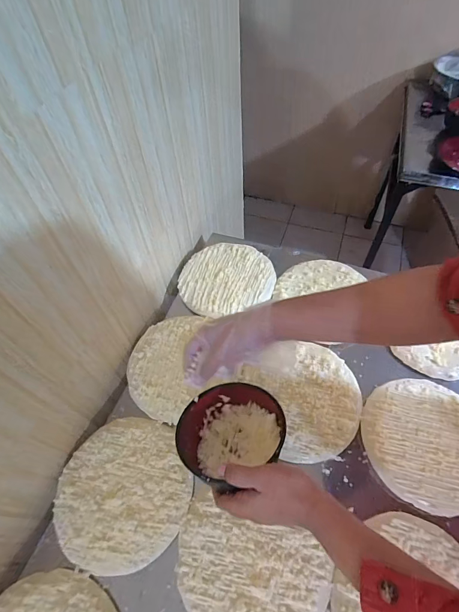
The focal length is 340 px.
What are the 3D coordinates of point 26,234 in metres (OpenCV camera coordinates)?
(-0.218, -0.078, 0.371)

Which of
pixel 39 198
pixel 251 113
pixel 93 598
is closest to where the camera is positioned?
pixel 39 198

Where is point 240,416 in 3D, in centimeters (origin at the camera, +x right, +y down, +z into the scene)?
(1.8, 16.5, 51.0)

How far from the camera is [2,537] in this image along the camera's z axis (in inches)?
18.36

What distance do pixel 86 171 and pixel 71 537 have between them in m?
0.493

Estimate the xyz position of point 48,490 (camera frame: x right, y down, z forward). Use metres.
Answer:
(-0.277, 0.282, 0.533)

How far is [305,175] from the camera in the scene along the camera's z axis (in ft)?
5.885

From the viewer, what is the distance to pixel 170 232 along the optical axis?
27.87 inches

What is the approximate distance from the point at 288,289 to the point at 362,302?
1.066 ft

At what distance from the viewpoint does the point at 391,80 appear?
1294 mm

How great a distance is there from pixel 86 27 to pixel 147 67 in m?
0.134

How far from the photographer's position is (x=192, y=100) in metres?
0.627

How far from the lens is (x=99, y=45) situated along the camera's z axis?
1.290 feet

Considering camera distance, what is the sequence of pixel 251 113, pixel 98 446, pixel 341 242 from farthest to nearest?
pixel 341 242, pixel 251 113, pixel 98 446

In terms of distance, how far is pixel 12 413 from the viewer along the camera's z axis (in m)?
0.424

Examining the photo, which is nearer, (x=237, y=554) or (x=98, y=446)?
(x=237, y=554)

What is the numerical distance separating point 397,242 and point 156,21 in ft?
5.195

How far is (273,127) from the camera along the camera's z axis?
1551 mm

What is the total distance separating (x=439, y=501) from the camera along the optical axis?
482mm

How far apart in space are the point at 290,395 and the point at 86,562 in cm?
36.9

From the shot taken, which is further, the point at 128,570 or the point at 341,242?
the point at 341,242

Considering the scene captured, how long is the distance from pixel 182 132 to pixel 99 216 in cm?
27.1

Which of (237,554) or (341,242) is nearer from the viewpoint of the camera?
(237,554)
